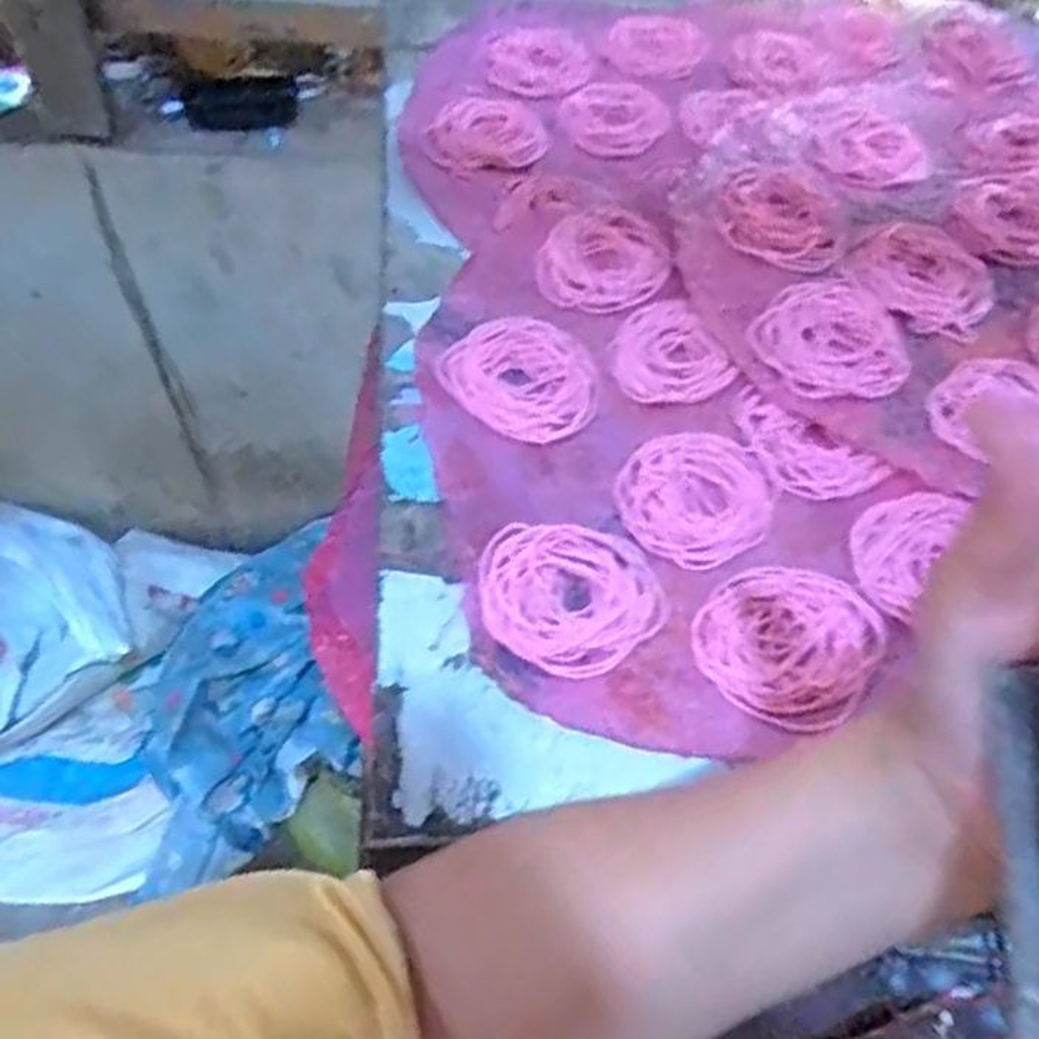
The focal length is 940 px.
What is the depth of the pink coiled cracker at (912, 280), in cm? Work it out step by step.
Edges: (857, 243), (975, 335)
Real span: about 8.4 cm
Apparent span = sqrt((975 - 857)^2 + (335 - 243)^2) = 150 px
Depth = focal length * real span / apparent span = 940 * 8.4 / 150 = 52.6 cm
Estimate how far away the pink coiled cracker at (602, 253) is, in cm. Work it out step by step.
Edges: (534, 260), (671, 260)
Real span: about 7.7 cm
Apparent span = 671 - 534 = 137 px
Depth = focal length * real span / apparent span = 940 * 7.7 / 137 = 52.8 cm
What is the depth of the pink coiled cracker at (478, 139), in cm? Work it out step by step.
Edges: (423, 143), (546, 134)
Real span: about 7.6 cm
Apparent span = sqrt((546 - 423)^2 + (143 - 134)^2) = 123 px
Depth = focal length * real span / apparent span = 940 * 7.6 / 123 = 58.1 cm
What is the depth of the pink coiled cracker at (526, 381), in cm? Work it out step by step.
Edges: (436, 377), (597, 377)
Real span: about 8.2 cm
Apparent span = 597 - 436 = 161 px
Depth = focal length * real span / apparent span = 940 * 8.2 / 161 = 47.9 cm
